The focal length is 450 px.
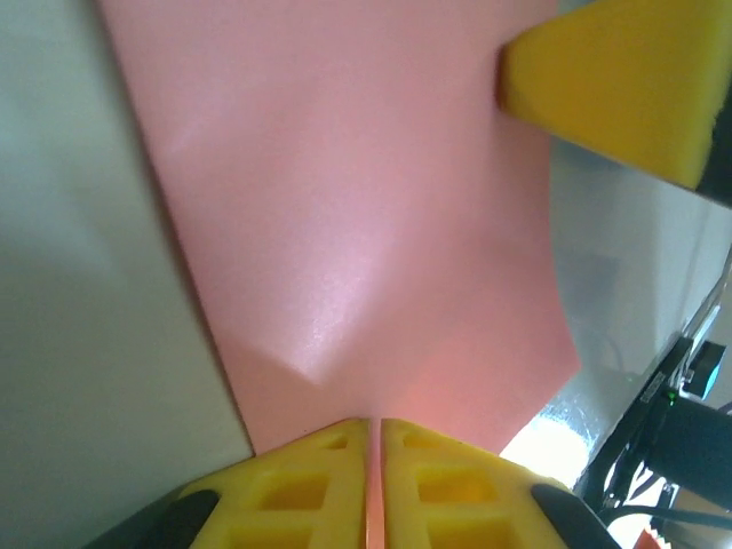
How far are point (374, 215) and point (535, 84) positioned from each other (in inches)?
1.71

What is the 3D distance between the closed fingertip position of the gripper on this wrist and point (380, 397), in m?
0.009

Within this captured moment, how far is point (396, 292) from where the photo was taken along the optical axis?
0.090 meters

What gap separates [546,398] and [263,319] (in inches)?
5.70

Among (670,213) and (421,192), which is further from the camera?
(670,213)

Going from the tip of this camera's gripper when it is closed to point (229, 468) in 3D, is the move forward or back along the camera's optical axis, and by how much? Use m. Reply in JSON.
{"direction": "back", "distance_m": 0.023}

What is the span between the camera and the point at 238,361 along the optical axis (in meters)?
0.068

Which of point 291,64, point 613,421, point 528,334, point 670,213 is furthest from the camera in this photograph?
point 613,421

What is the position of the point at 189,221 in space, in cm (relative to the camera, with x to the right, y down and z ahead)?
(-2.2, -0.7, 5.7)

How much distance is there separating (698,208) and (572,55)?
0.265m

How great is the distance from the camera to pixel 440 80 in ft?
0.270

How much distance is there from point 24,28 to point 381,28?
1.84 inches

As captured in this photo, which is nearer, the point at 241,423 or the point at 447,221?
the point at 241,423

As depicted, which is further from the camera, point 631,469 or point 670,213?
point 631,469

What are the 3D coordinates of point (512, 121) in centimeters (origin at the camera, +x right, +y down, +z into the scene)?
(3.4, -3.5, 10.3)

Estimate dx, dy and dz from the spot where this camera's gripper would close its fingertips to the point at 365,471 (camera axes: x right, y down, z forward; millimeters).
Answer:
(-2, -1, -18)

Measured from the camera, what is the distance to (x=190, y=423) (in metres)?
0.065

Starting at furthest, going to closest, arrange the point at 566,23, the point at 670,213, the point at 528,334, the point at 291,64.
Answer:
the point at 670,213 → the point at 528,334 → the point at 566,23 → the point at 291,64

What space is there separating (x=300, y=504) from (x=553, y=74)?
3.53 inches

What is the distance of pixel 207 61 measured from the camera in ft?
0.173

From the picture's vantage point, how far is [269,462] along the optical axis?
7.3 cm

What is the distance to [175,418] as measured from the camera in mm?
63

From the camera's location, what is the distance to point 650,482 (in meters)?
0.336

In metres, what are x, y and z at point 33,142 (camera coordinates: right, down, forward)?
(-0.033, -0.013, 0.044)

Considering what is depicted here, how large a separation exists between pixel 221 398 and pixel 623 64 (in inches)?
3.40

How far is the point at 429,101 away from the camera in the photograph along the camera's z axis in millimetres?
82

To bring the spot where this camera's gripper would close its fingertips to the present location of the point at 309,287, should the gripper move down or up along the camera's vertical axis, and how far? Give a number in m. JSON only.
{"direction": "up", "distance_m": 0.033}
